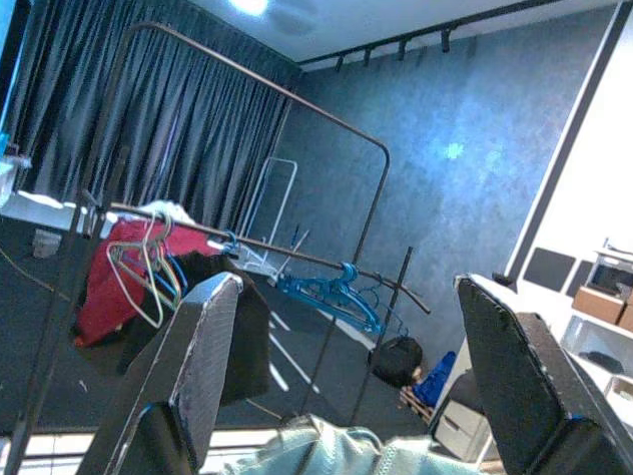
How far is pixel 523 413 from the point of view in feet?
0.252

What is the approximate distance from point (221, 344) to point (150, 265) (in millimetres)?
895

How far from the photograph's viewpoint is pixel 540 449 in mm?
72

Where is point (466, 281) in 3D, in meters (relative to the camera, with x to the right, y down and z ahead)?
(0.038, 0.011, 0.103)

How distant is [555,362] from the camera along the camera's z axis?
0.073 m

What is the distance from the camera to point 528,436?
0.246 ft

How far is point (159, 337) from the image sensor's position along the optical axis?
0.081 metres

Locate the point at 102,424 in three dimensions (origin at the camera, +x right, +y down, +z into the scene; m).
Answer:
(-0.035, 0.030, 0.066)

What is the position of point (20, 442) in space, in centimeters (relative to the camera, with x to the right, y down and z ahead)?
(-63.4, 43.9, 86.7)

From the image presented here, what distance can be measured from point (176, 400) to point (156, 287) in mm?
927

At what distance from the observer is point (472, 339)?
0.106 m

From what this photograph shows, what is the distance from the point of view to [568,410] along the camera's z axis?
2.62 inches

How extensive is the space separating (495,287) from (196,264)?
941 millimetres

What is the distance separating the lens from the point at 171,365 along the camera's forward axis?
7.2 cm

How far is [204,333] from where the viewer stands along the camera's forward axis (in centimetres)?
8.3

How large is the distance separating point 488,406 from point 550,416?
2.7cm
